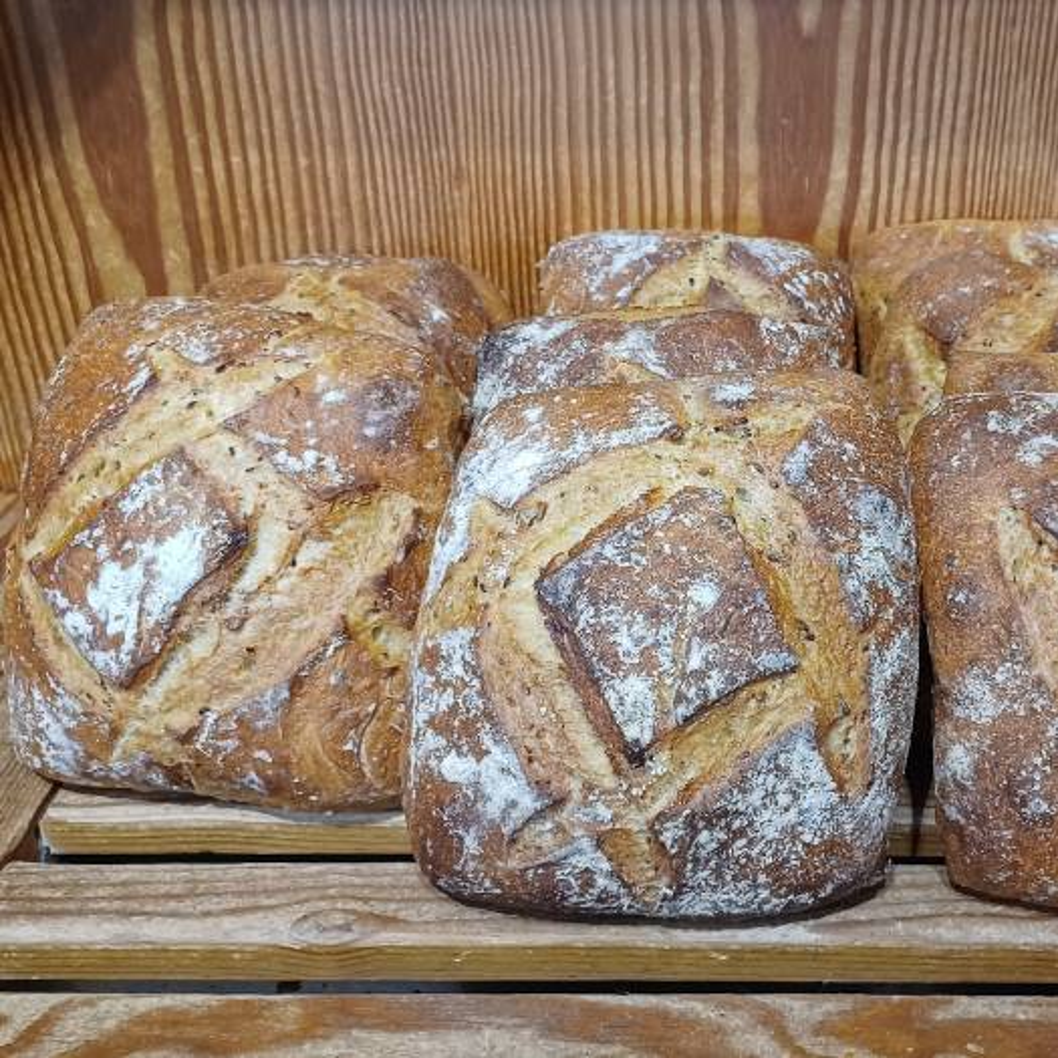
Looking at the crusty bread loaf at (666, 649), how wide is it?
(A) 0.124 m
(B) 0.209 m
B
